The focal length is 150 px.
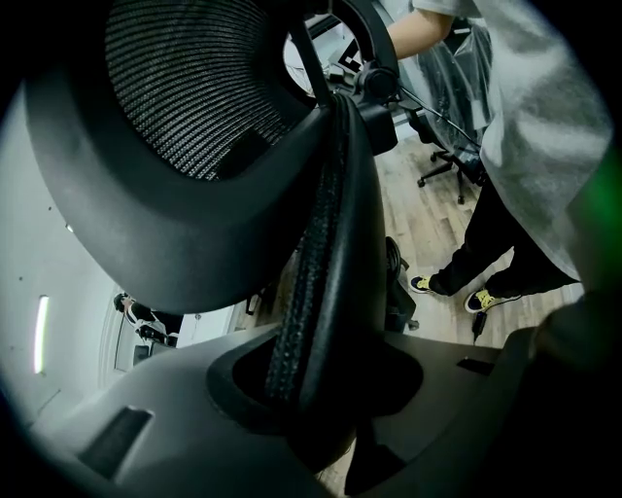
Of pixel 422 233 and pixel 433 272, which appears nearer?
pixel 433 272

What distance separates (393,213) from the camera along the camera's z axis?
1.163m

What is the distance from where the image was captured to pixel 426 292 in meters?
0.764

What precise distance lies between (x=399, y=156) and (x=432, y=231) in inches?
43.25

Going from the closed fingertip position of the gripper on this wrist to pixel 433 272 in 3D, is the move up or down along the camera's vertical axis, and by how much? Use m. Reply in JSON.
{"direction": "down", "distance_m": 0.093}

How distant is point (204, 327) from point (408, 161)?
228.6 cm

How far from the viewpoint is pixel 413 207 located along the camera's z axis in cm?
105.8

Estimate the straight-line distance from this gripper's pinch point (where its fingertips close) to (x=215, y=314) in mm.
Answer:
854

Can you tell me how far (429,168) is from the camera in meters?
1.079

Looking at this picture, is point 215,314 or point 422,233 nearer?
point 215,314

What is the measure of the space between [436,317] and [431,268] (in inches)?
12.26

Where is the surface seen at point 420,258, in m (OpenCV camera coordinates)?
(0.753, 0.055, 0.879)

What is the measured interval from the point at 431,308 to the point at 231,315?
1112mm

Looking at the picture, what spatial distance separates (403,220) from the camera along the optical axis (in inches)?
42.21

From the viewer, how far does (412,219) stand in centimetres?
102.4

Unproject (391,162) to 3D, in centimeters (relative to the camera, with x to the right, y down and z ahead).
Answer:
(92.2, -101.2, 142.8)

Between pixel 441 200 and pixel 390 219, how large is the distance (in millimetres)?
457

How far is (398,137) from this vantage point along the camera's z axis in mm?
1510

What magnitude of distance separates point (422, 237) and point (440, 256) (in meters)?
0.192

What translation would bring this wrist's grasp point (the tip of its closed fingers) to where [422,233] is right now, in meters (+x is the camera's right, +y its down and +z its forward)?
(0.812, -0.175, 0.823)

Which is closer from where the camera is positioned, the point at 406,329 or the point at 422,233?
the point at 406,329

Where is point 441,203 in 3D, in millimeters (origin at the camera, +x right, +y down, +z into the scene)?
(1029, -368, 906)

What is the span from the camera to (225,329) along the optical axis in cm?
57.7

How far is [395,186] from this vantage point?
1.264 meters

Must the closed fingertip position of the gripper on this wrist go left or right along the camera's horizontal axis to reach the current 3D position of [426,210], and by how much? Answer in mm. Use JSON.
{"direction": "right", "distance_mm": 906}
